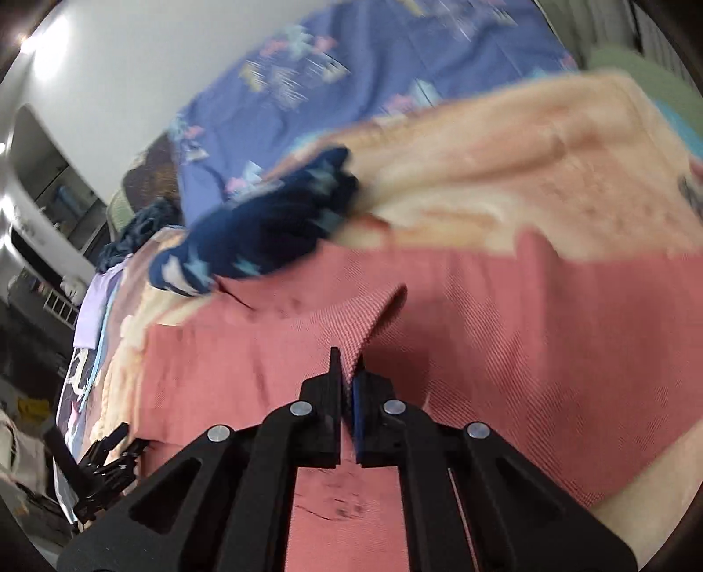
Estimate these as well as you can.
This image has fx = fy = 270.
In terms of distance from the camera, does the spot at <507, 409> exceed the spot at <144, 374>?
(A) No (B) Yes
(A) No
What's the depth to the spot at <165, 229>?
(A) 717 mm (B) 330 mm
(A) 717 mm
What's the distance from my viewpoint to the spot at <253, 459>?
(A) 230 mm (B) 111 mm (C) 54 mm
(C) 54 mm
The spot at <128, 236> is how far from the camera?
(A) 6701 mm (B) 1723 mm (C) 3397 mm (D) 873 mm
(D) 873 mm
